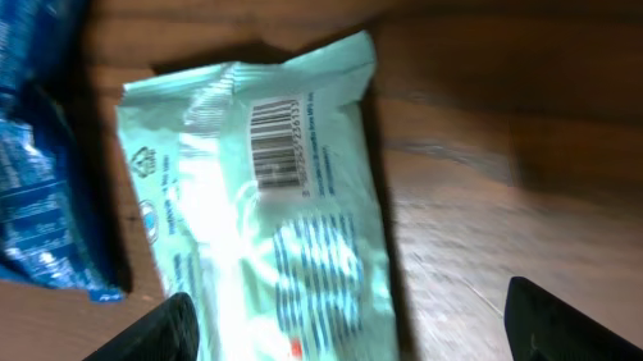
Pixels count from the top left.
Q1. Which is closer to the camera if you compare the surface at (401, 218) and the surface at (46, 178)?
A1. surface at (401, 218)

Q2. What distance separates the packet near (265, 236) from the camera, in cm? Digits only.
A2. 11.2

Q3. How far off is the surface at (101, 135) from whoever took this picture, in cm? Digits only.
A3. 16.4

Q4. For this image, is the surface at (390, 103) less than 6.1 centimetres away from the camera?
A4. nope

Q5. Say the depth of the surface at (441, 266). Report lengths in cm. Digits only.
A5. 12.7

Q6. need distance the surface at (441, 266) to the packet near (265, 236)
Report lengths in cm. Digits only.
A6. 5.5

